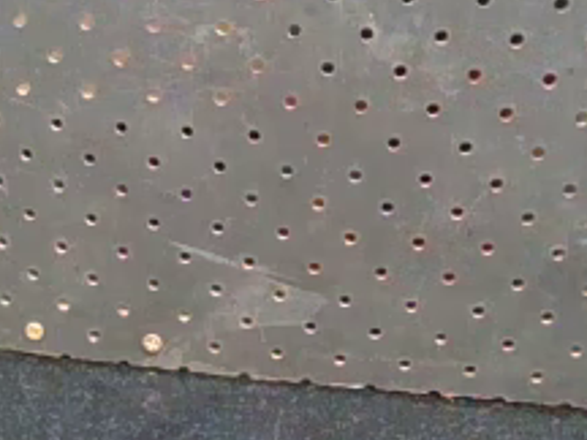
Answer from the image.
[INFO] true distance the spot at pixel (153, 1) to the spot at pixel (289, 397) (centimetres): 16.6
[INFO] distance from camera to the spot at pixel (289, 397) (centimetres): 36.2
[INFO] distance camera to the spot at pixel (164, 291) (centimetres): 36.1
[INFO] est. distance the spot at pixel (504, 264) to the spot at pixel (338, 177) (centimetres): 7.2
